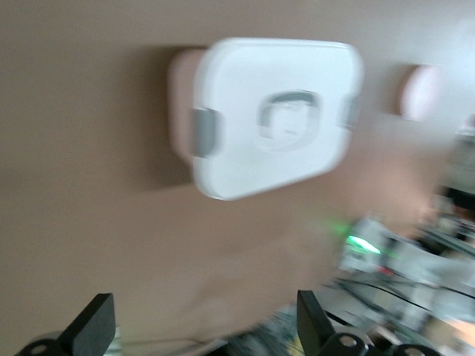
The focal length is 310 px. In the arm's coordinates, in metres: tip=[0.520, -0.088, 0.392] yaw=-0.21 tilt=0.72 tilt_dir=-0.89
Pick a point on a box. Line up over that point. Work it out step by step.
Box: pixel (276, 114)
Where the gripper would land: (64, 116)
Error right in the image: about 0.271 m
Error up in the image: about -0.013 m
Image right, in the arm's axes = (cos(yaw), sin(yaw)) = (cos(-0.21), sin(-0.21)) = (0.978, -0.208)
Image up, in the arm's axes = (-sin(yaw), cos(yaw)) = (0.208, 0.978)
Move = error right * image right + error up * image up = 0.271 * (0.978, -0.208) + (-0.013) * (0.208, 0.978) = (0.262, -0.069) m
Target = tip + move = (0.520, -0.088) + (0.262, -0.069) = (0.782, -0.157) m
Distance to move = sqrt(0.262^2 + (-0.069)^2) = 0.271 m
Lined up to begin with (within 0.02 m)? 0.271 >= 0.02, so no
